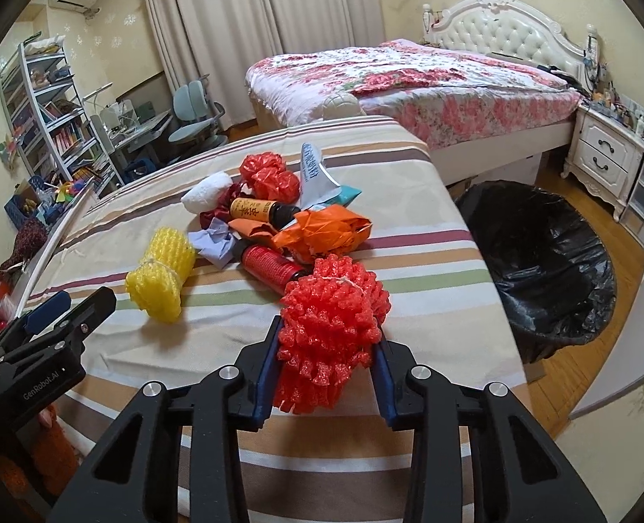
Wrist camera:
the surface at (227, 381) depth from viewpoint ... 2.8 in
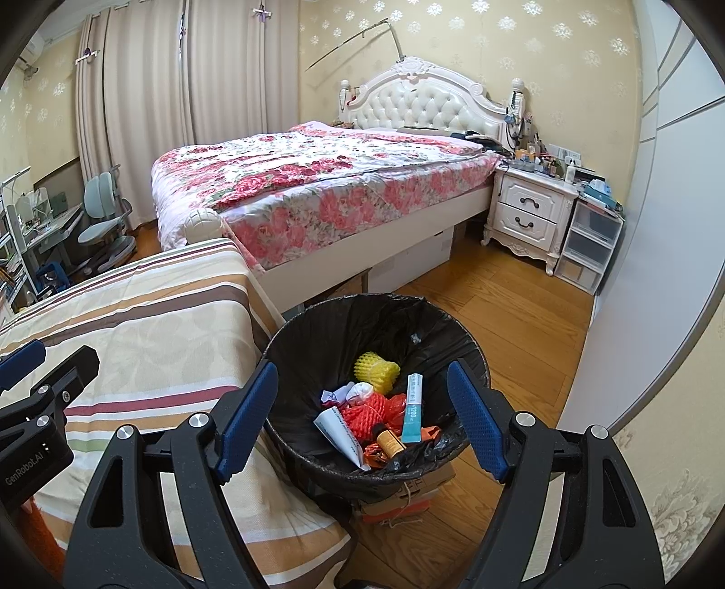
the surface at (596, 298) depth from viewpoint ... 48.5 in
